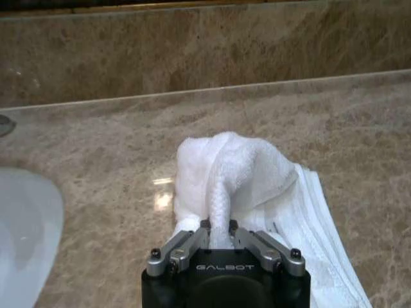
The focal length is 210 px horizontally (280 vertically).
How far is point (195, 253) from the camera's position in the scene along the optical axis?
138 millimetres

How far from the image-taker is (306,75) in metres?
0.463

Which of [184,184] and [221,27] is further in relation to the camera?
[221,27]

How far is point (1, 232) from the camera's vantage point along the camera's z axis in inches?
9.43

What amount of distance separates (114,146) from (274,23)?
34.1cm

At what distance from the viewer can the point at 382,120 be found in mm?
364

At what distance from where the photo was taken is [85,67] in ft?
1.294

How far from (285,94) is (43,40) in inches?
18.01

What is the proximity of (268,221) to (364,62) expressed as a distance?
44.0cm

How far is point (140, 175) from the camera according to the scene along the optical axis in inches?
11.49

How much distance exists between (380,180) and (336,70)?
0.260 meters

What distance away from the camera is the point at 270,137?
0.341m

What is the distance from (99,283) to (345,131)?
0.387m

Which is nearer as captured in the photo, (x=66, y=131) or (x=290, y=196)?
(x=290, y=196)

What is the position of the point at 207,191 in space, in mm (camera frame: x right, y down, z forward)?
(0, 25, 200)

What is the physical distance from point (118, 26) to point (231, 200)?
0.325m

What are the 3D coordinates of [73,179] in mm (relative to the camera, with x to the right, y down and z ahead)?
(-188, 24, 289)

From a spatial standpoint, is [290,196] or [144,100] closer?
[290,196]

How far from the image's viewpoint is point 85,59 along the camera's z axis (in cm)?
38.8

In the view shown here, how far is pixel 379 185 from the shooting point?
273mm

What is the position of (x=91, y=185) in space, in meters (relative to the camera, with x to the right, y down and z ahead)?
(-0.158, 0.029, 0.282)
